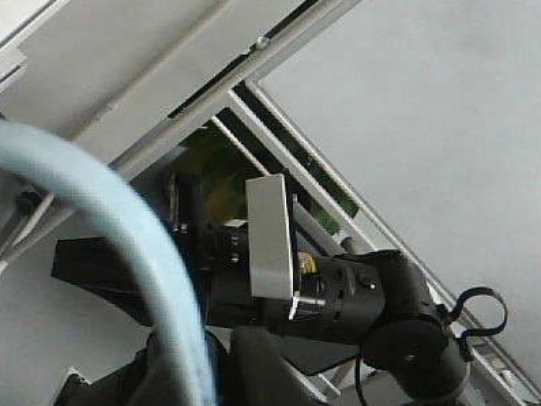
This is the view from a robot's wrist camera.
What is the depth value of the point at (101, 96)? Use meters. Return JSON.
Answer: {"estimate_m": 1.603}
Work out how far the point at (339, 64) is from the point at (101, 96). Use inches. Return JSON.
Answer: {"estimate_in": 26.7}
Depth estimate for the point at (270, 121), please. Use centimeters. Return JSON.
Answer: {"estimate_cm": 126.2}
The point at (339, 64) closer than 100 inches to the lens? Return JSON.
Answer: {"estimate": true}
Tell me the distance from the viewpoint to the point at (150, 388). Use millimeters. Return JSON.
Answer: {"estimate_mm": 93}
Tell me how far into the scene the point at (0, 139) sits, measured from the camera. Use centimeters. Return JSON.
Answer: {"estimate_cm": 7.7}
